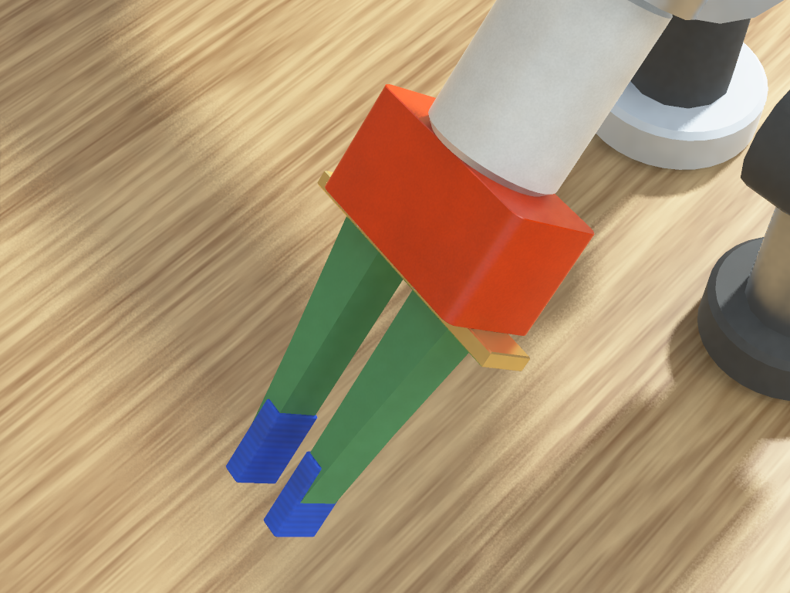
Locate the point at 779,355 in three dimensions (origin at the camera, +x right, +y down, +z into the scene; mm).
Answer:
(220, 34, 904)

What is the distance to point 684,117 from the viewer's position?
40.14 inches

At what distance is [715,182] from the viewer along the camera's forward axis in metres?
1.03

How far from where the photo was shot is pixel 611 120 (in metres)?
1.03

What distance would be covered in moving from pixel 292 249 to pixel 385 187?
1.538 feet

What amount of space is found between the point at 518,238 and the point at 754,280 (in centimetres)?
47.0

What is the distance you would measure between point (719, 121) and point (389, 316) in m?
0.26

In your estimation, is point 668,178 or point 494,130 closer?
point 494,130

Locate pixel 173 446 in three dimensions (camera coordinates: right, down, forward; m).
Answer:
(-0.123, 0.083, 0.880)

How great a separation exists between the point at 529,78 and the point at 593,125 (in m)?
0.03

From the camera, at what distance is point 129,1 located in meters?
1.10

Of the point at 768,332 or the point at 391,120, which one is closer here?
the point at 391,120

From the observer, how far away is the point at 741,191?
3.381 ft

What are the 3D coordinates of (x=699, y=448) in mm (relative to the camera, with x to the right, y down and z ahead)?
(174, 86, 903)

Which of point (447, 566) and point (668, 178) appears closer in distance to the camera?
point (447, 566)

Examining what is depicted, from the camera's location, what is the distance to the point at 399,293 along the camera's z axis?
3.144 feet

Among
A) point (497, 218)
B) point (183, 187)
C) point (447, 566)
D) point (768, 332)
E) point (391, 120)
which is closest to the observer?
point (497, 218)

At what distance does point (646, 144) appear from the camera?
1.02m

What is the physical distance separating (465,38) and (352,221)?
0.59 m

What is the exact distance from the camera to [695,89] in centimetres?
101.2

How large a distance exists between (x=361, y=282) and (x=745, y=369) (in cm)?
44.6

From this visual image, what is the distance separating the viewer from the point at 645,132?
101.5 centimetres

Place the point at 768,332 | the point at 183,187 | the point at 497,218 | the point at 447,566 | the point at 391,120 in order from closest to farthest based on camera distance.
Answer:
1. the point at 497,218
2. the point at 391,120
3. the point at 447,566
4. the point at 768,332
5. the point at 183,187
